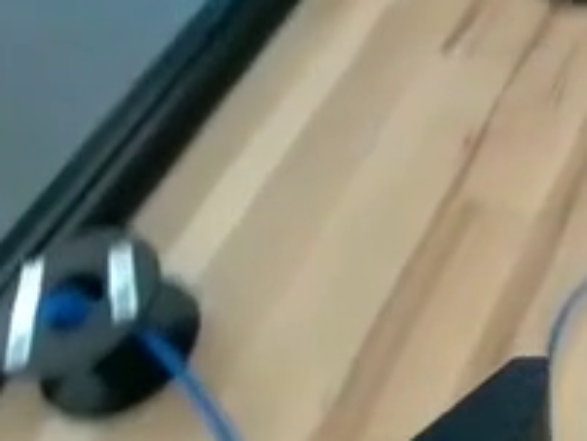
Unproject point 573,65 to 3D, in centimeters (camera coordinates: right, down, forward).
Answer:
(12.6, -7.1, 41.6)

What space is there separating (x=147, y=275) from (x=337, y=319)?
72 millimetres

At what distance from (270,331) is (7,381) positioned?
112 millimetres

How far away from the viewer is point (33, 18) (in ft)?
7.918

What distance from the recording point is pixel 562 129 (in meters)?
0.393

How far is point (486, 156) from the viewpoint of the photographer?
401 mm

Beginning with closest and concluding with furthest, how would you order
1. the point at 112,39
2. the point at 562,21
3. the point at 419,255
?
1. the point at 419,255
2. the point at 562,21
3. the point at 112,39

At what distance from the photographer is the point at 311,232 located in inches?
16.22

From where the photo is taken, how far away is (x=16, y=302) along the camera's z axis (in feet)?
1.309

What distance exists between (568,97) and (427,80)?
0.236 feet

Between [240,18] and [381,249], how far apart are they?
173 mm

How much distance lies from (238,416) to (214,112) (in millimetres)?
179

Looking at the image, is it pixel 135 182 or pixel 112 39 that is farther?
pixel 112 39

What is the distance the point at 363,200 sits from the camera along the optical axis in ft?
1.354

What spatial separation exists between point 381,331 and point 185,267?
10.3 cm

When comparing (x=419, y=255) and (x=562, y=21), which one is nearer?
(x=419, y=255)

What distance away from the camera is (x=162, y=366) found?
38.6 cm

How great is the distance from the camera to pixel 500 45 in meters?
0.444

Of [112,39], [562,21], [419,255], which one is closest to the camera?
[419,255]

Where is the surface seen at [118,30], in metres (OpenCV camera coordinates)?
(-0.361, -0.414, 2.253)

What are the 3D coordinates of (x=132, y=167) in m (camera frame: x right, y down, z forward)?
(-0.068, -0.023, 0.462)

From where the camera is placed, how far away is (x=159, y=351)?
0.371 metres
